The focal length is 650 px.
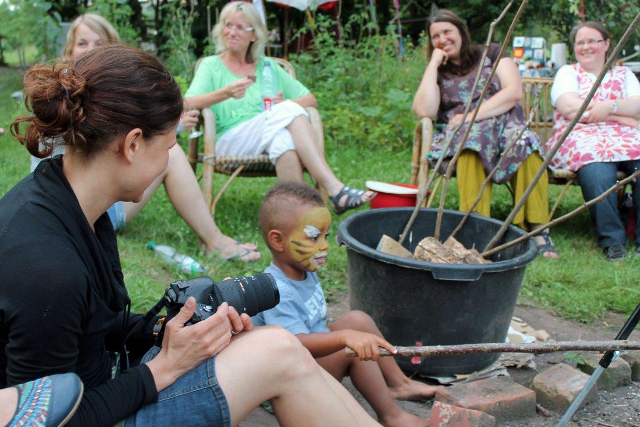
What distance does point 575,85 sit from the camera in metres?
4.23

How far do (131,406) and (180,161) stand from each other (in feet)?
7.78

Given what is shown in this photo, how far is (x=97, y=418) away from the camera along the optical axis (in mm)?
1397

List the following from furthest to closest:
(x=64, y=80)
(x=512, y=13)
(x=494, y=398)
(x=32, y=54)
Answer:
(x=32, y=54) → (x=512, y=13) → (x=494, y=398) → (x=64, y=80)

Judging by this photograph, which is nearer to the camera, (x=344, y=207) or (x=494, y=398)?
(x=494, y=398)

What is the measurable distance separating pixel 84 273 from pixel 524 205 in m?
3.28

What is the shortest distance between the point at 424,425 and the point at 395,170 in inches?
148

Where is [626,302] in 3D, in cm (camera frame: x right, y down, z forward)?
(156, 45, 332)

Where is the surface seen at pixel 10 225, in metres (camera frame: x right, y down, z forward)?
(-0.63, 0.02, 1.33)

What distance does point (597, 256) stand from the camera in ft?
13.2

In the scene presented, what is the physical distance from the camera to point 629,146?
405 centimetres

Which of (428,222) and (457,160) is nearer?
(428,222)

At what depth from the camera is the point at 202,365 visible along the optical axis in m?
1.54

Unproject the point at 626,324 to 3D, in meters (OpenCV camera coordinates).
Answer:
(0.87, 0.31, 1.85)

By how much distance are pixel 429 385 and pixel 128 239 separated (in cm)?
198

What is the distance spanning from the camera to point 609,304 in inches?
132

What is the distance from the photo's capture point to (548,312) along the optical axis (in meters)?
3.34

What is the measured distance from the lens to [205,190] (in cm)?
405

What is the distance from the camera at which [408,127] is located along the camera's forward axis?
22.0 ft

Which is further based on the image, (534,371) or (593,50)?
(593,50)

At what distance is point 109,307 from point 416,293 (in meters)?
1.25

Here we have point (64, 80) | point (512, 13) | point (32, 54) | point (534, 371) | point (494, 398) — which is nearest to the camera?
point (64, 80)

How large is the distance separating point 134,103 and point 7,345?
56cm
